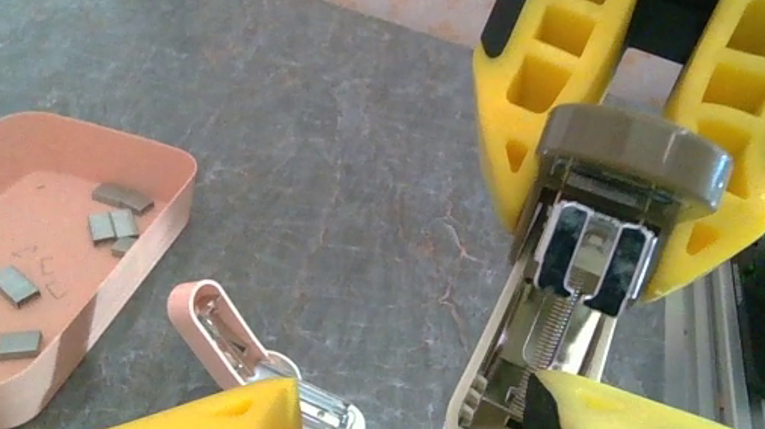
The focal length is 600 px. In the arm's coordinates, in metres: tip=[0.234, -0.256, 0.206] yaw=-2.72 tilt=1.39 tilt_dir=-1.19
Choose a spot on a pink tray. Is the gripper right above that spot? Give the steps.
Pink tray: pixel (11, 204)
Where the gripper would land: below the picture
Error right in the picture ~ -0.220 m
Error up in the picture ~ 0.235 m
Picture right, in the arm's axes = (cos(yaw), sin(yaw)) = (cos(-2.72), sin(-2.72)) = (-0.912, -0.409)
Picture up, in the arm's axes = (-sin(yaw), cos(yaw)) = (0.409, -0.912)
Move = error right * picture right + error up * picture up = -0.220 * (-0.912, -0.409) + 0.235 * (0.409, -0.912) = (0.297, -0.124) m
Goal = tip + move = (0.234, -0.256) + (0.297, -0.124) = (0.531, -0.380) m
Distance to move = sqrt(0.297**2 + (-0.124)**2) = 0.322 m
Lined up (within 0.02 m)? 0.322 >= 0.02, so no
